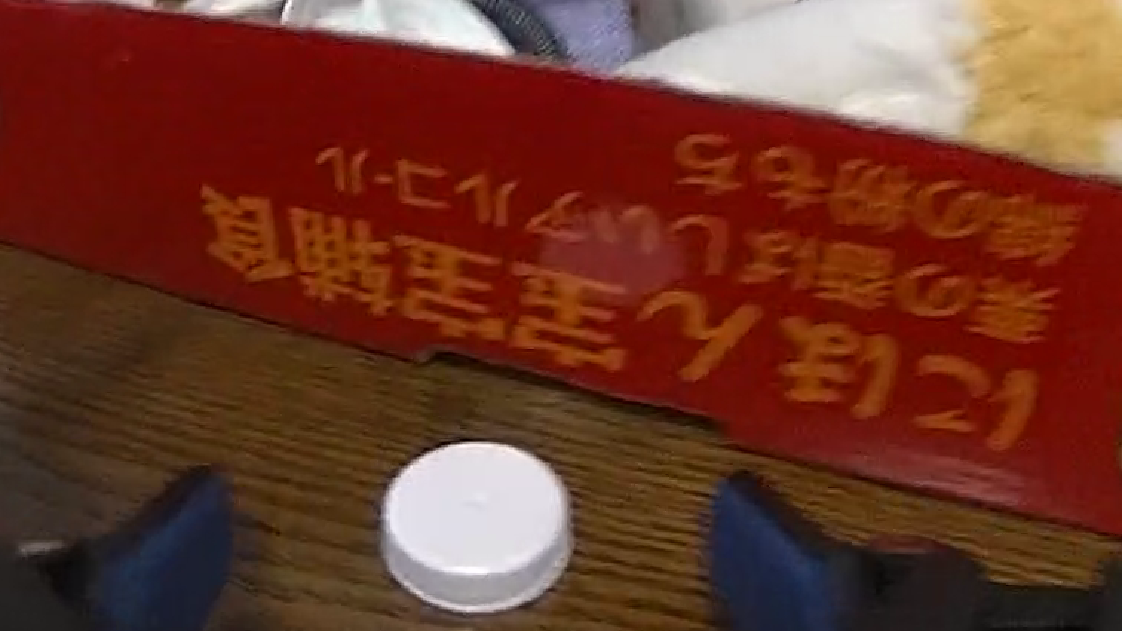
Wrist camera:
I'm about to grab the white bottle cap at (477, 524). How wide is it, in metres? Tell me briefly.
The white bottle cap at (477, 524) measures 0.030 m across.
